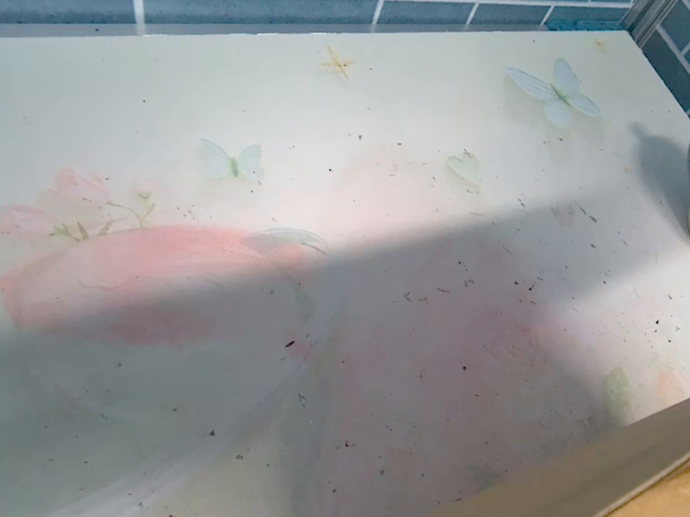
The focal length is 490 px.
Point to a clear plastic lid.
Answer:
[36,491]

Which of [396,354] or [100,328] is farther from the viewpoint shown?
[396,354]

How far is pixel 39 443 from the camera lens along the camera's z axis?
25.2 centimetres

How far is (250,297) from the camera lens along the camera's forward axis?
324 millimetres

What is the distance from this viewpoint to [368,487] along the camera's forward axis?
0.897 feet

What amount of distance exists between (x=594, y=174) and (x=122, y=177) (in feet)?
1.398

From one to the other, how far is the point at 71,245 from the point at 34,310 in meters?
0.042

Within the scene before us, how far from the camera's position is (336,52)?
0.476m

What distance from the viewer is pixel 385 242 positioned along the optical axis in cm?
37.7

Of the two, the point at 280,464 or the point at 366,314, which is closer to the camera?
the point at 280,464

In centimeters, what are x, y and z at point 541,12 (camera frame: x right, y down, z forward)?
(24.9, -27.8, 64.7)

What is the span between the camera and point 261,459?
0.270m

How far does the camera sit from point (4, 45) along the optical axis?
0.380m

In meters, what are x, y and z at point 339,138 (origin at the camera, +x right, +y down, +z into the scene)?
(-0.002, -0.085, 0.422)

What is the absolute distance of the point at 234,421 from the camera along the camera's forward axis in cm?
27.8

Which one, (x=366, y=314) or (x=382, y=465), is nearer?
(x=382, y=465)

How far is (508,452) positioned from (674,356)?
209 mm

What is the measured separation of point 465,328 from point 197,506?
208 millimetres
